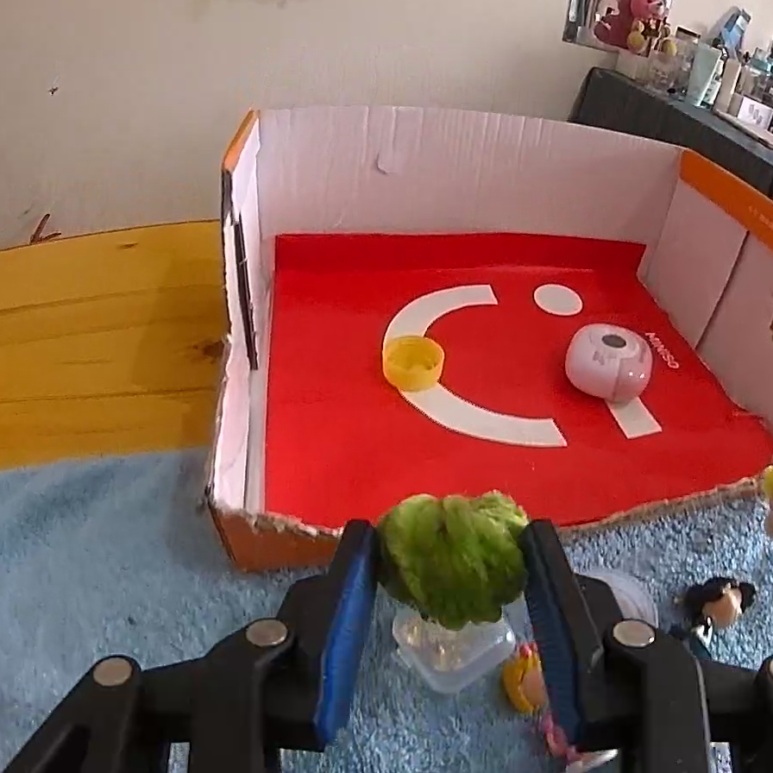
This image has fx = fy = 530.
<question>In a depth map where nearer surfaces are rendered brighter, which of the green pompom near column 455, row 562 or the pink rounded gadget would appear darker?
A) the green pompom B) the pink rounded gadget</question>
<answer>B) the pink rounded gadget</answer>
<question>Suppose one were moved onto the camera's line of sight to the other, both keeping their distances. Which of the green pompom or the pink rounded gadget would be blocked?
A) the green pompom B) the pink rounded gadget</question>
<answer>B) the pink rounded gadget</answer>
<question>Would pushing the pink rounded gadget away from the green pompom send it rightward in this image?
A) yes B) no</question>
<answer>A) yes</answer>
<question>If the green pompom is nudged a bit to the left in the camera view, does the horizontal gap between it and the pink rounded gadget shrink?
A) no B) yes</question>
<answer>A) no</answer>
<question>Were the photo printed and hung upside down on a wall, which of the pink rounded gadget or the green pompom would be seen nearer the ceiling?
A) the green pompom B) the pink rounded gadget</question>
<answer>A) the green pompom</answer>
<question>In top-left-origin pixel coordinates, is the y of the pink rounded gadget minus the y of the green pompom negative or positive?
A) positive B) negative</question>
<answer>B) negative</answer>
